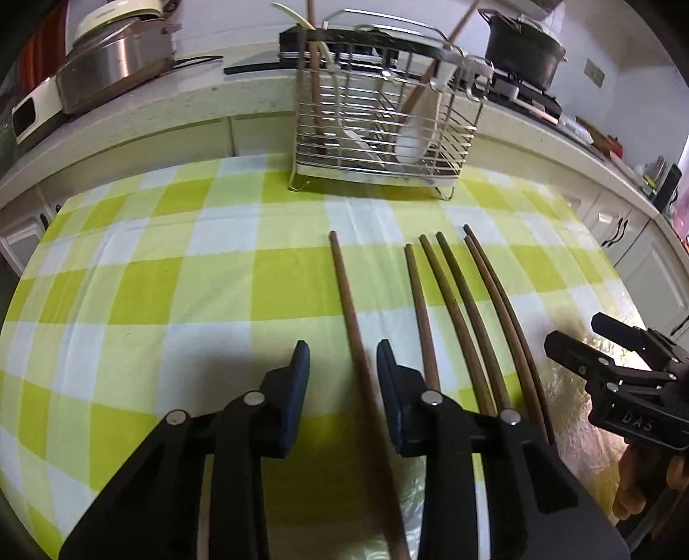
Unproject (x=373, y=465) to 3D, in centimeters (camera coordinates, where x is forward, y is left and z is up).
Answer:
(10.7, -1.5, -8.9)

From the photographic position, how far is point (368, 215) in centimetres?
22.0

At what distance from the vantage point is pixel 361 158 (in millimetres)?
205

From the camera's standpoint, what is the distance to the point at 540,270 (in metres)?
0.207

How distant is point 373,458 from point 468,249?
17.9 cm

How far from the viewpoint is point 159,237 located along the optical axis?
0.185 metres

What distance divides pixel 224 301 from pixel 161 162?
24.1cm

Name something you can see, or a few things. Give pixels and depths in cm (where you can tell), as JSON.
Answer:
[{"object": "green-and-white checked tablecloth", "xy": [172, 280], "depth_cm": 16.1}, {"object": "black pot", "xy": [521, 47]}, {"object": "wire utensil rack", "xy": [456, 142]}]

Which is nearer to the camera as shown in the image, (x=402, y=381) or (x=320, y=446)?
(x=402, y=381)

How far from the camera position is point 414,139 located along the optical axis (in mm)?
209

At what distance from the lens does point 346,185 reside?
0.246 metres

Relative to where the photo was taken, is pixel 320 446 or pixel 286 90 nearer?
pixel 320 446

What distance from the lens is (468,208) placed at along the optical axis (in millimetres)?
251

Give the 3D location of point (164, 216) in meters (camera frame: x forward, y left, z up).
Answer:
(0.201, 0.167, 0.063)

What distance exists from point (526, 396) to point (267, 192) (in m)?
0.265

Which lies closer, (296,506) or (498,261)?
(296,506)

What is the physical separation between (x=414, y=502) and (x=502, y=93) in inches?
21.42

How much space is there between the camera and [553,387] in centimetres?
13.6
